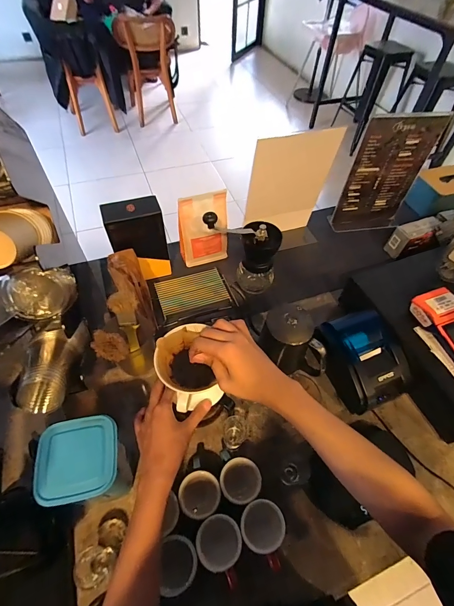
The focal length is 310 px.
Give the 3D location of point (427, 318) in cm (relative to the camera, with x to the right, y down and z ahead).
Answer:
(37.2, 2.8, 56.7)

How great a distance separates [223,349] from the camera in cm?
39.1

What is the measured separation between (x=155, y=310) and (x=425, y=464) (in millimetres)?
601

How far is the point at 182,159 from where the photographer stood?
2615mm

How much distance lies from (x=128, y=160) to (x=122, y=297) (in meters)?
2.462

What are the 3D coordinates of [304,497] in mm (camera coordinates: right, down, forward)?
(129, 322, 504)

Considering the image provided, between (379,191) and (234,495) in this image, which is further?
(379,191)

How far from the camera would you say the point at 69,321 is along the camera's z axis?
0.703 m

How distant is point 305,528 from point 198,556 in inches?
7.03

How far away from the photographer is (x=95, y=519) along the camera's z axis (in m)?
0.479

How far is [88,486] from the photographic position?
1.265 ft

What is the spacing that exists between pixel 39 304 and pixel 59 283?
0.054 metres

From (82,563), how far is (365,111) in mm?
2944

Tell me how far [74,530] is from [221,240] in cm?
63.8

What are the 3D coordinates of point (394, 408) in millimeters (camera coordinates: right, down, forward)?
(330, 208, 599)

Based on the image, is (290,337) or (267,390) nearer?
(267,390)

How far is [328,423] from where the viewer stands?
379 mm

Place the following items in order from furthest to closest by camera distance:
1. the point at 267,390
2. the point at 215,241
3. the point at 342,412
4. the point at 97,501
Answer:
the point at 215,241, the point at 342,412, the point at 97,501, the point at 267,390

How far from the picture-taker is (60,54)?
2.169 meters

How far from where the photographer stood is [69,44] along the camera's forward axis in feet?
7.020

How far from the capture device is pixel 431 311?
0.561 m

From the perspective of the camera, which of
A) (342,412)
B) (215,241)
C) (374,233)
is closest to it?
(342,412)

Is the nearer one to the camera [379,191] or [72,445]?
[72,445]
